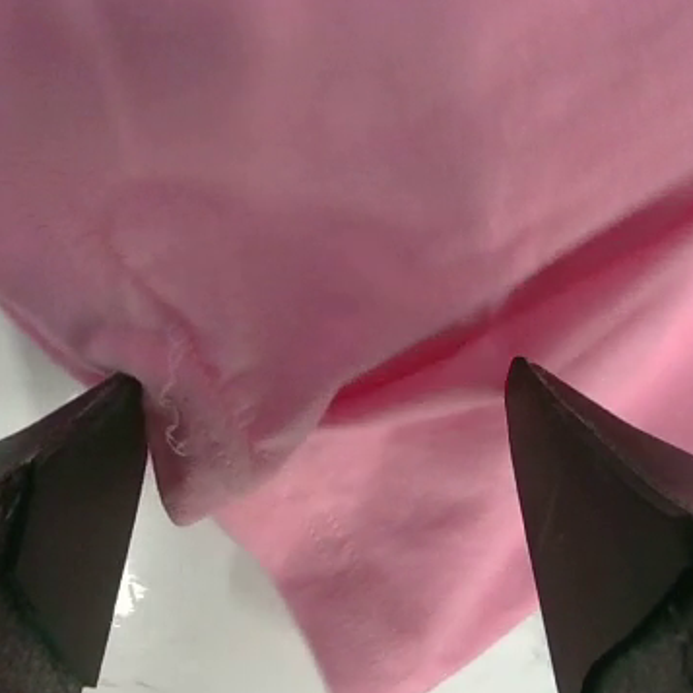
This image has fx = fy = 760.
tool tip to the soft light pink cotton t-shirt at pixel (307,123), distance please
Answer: Approx. 5.1cm
